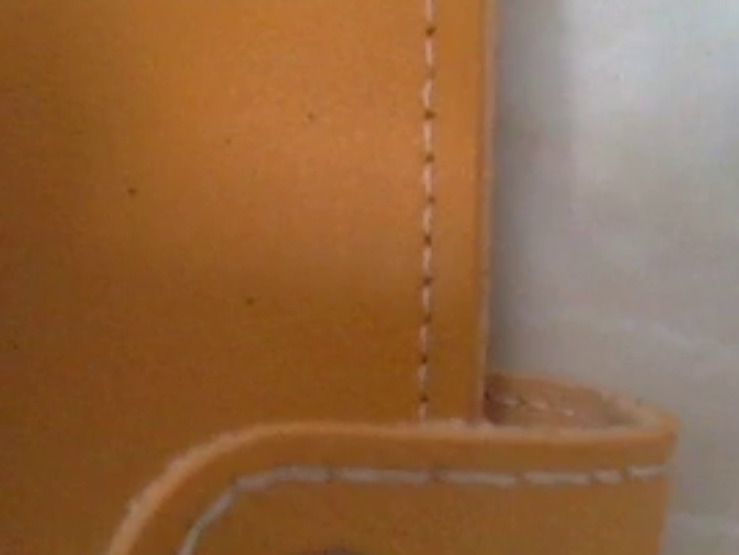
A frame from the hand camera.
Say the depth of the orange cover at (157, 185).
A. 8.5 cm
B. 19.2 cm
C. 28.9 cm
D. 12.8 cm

A

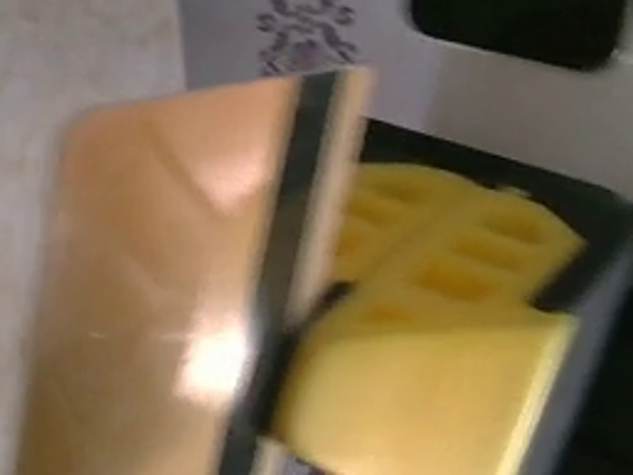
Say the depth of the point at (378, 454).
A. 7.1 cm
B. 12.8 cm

B

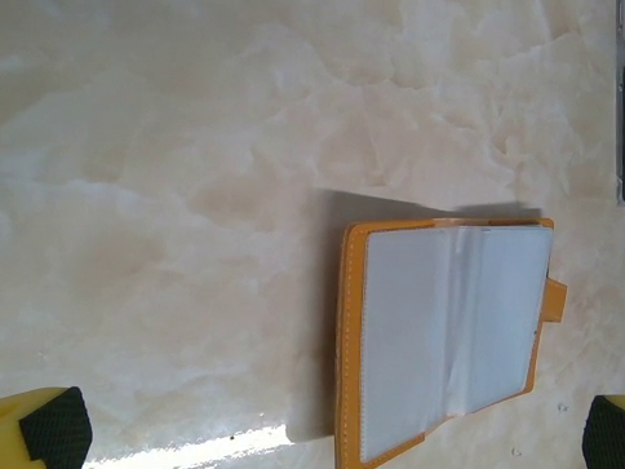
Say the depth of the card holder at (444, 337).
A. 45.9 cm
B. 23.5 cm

B

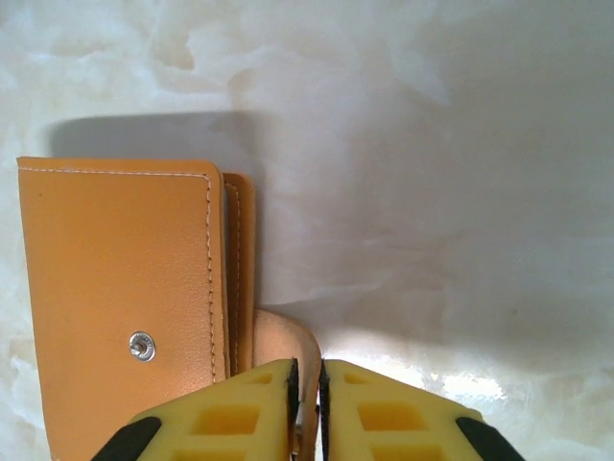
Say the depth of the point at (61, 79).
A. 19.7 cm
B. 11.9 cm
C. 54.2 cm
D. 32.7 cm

B

